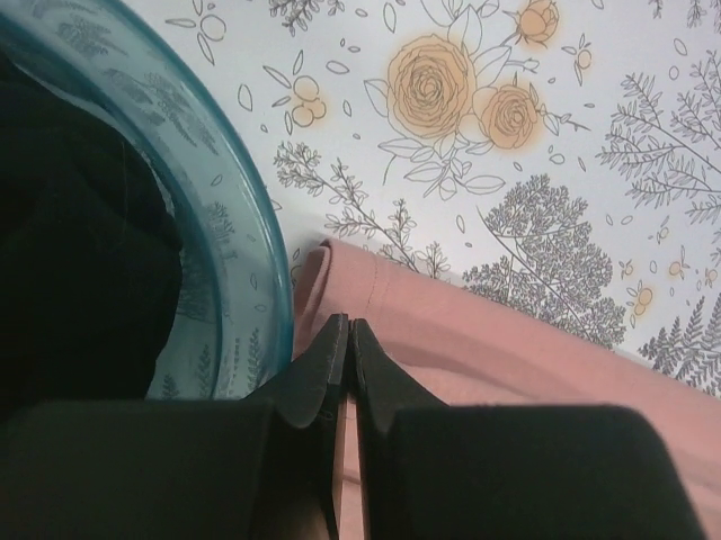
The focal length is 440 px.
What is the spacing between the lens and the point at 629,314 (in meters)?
0.251

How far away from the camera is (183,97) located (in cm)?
15.0

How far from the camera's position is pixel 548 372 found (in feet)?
0.744

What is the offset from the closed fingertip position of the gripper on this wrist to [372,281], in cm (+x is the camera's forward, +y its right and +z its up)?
(3.3, 1.0, 1.5)

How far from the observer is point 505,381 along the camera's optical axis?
0.220 meters

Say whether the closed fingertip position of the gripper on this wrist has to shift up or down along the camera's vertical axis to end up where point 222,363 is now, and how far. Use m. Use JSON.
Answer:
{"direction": "down", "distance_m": 0.019}

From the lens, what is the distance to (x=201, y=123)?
6.08 inches

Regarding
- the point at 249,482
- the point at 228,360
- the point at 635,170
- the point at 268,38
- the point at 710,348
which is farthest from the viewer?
the point at 710,348

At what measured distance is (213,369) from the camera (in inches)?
7.25

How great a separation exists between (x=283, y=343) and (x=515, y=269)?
0.388 ft

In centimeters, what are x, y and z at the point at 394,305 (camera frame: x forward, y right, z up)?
(18.8, 1.8, -1.3)

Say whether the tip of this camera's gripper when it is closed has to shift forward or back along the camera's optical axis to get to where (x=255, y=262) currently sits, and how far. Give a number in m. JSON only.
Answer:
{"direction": "forward", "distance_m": 0.026}

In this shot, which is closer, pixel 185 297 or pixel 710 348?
pixel 185 297

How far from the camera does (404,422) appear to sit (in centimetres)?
3.4

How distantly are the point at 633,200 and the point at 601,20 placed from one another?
0.090 metres

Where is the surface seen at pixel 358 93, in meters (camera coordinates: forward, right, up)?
(0.170, 0.003, 0.070)

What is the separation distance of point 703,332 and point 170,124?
324 millimetres

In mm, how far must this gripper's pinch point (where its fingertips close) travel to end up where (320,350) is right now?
41

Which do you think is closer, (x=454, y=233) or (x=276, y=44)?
(x=276, y=44)

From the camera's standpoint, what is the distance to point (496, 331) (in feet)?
0.689

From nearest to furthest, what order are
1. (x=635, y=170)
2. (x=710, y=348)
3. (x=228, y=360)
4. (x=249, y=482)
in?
(x=249, y=482) → (x=228, y=360) → (x=635, y=170) → (x=710, y=348)

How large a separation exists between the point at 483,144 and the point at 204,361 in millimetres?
151

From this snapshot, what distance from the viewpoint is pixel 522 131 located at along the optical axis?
19.6 cm

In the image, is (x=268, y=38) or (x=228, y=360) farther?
(x=228, y=360)

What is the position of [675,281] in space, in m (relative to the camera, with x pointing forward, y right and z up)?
(0.255, 0.189, -0.004)

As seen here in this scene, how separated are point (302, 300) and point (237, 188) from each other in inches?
2.00
